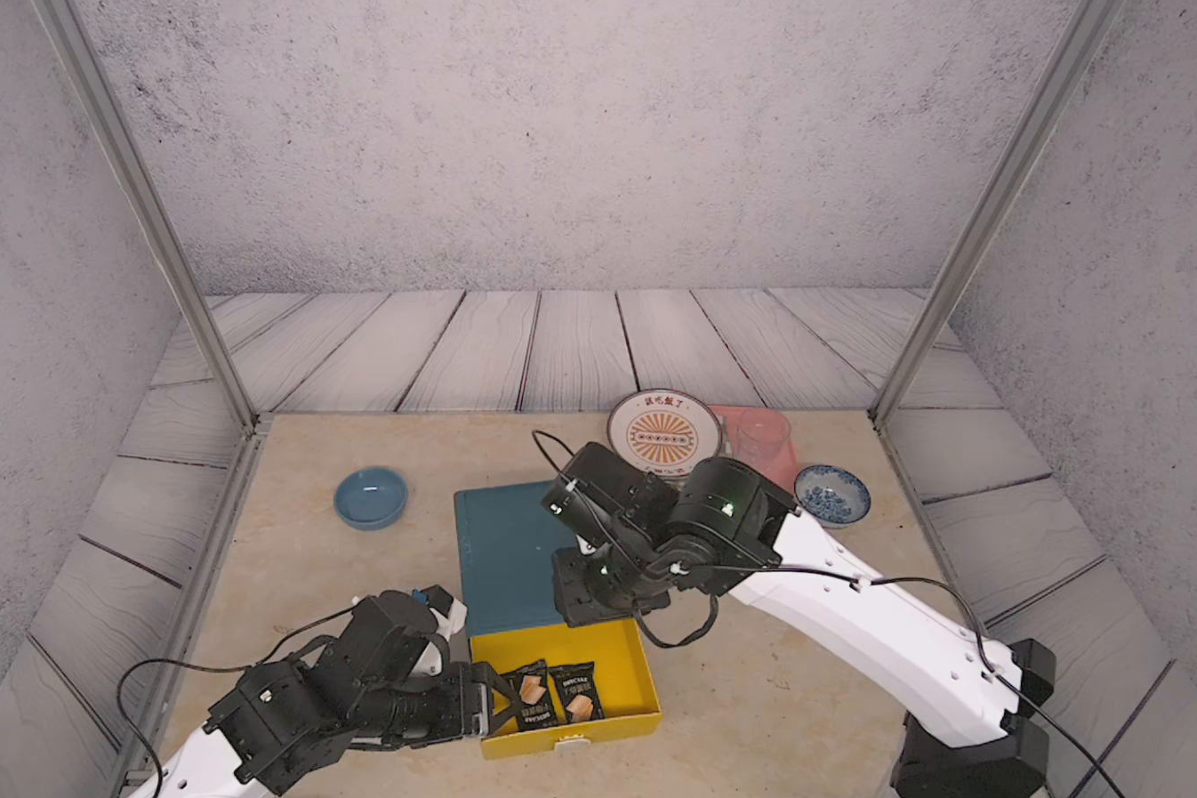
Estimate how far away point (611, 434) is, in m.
1.166
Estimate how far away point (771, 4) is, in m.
0.790
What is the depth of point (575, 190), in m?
0.958
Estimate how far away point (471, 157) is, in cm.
92.3
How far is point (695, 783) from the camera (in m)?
0.830
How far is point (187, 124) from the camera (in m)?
0.885
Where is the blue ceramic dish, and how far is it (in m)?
(372, 497), 1.102 m
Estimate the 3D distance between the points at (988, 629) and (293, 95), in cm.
122.5
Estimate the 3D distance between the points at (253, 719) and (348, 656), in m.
0.080
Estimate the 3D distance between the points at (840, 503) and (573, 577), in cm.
68.1
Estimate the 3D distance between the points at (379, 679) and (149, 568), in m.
0.595
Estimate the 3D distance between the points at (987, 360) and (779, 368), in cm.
31.3
